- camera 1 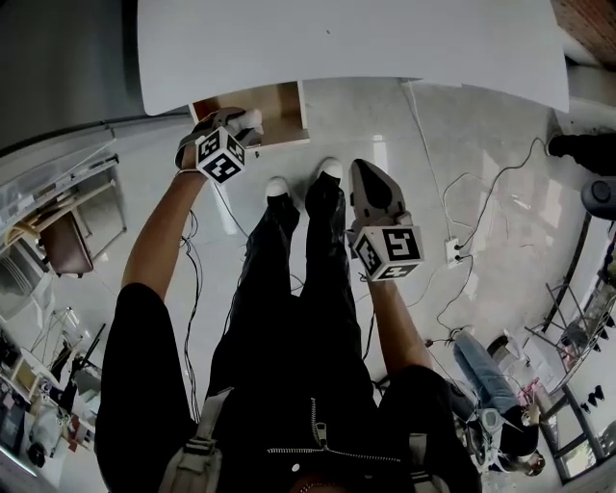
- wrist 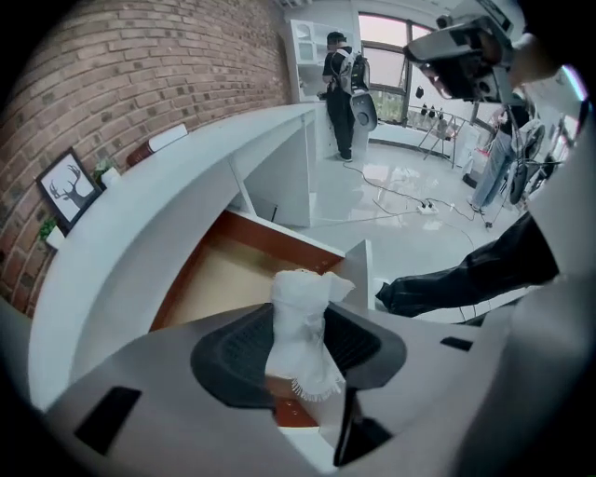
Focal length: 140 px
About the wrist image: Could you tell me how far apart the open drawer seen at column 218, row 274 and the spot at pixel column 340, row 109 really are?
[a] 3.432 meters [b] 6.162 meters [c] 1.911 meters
[c]
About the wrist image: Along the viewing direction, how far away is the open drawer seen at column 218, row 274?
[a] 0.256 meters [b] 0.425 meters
[a]
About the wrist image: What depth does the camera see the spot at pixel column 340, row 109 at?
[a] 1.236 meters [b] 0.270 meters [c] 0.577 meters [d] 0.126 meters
[a]
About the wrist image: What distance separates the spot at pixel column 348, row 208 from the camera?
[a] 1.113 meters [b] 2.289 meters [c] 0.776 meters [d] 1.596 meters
[a]
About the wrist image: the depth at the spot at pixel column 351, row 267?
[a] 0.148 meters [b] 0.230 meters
[b]
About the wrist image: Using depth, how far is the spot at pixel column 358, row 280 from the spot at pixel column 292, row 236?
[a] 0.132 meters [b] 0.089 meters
[a]
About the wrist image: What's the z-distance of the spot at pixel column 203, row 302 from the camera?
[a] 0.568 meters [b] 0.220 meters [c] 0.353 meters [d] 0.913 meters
[b]
